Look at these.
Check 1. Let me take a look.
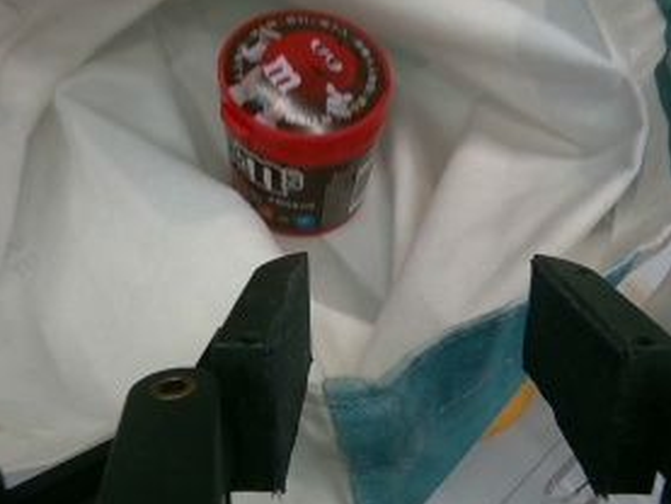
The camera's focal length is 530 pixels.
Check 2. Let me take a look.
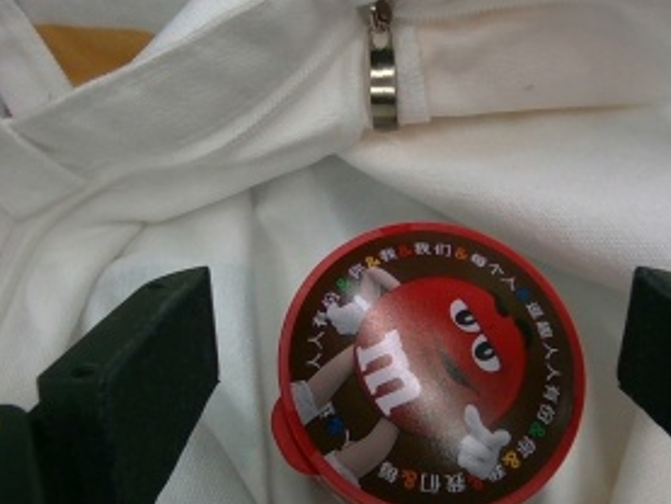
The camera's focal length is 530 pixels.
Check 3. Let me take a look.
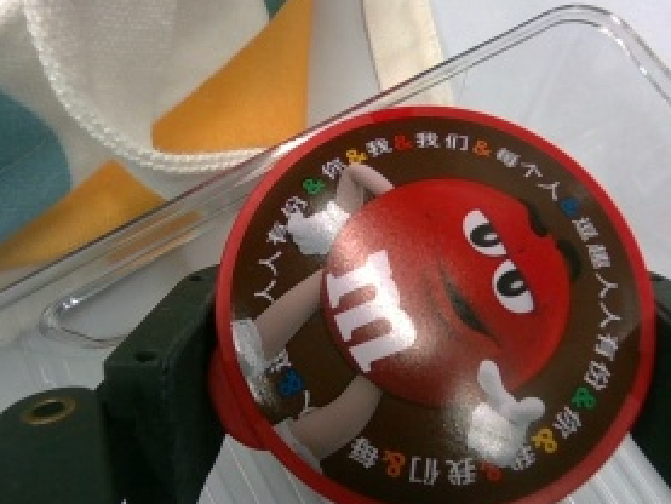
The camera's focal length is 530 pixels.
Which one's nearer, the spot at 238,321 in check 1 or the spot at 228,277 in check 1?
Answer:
the spot at 238,321 in check 1
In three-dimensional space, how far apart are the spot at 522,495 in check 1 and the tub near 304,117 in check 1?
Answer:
16.9cm
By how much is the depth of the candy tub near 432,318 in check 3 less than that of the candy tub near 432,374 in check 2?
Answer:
2.7cm
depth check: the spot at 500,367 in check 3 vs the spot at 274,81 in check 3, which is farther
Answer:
the spot at 274,81 in check 3
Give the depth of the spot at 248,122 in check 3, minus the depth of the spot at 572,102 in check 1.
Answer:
-4.8cm
